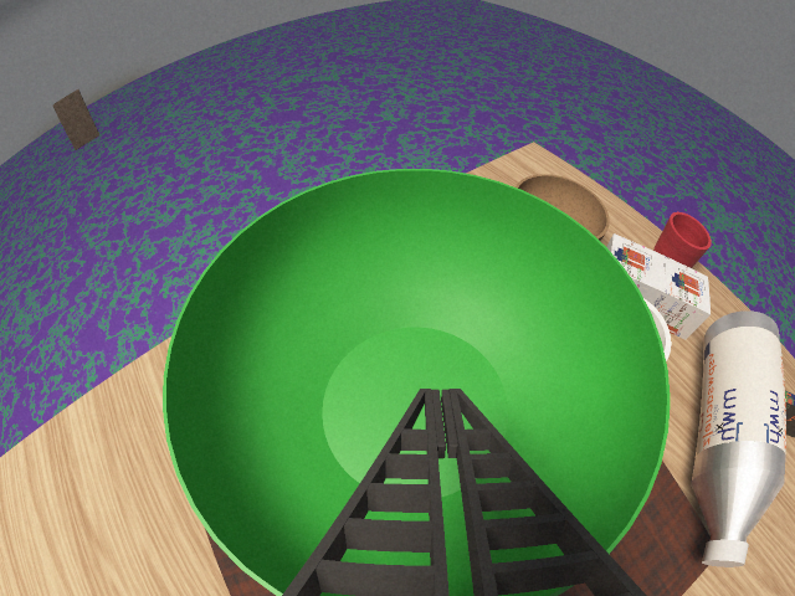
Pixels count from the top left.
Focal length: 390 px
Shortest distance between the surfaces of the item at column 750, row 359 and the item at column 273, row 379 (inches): 3.3
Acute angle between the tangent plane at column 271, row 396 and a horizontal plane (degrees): 41
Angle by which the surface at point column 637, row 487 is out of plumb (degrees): 2
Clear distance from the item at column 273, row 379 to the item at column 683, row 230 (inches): 6.3
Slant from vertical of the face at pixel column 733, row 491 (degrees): 34
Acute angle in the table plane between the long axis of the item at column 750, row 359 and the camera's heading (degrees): 28
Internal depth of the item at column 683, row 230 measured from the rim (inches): 1.4
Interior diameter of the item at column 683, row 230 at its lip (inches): 1.7
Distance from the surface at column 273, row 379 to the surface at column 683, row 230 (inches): 15.3
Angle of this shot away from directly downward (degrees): 35
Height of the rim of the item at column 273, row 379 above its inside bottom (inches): 3.6
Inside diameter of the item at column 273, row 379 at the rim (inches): 9.1
